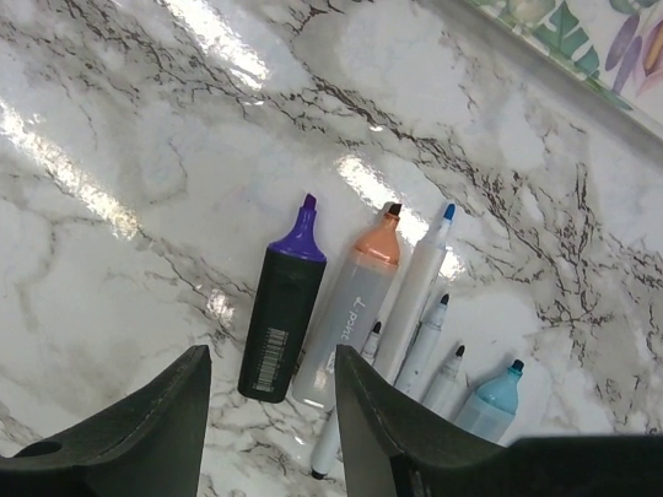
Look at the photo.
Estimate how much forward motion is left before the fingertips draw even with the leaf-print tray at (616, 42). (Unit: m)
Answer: 0.127 metres
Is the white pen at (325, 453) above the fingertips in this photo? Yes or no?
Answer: no
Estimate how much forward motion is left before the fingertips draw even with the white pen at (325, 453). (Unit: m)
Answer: 0.014 metres
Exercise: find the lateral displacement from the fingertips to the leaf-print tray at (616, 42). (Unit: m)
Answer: right by 0.143 metres
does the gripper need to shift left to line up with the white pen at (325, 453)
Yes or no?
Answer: no
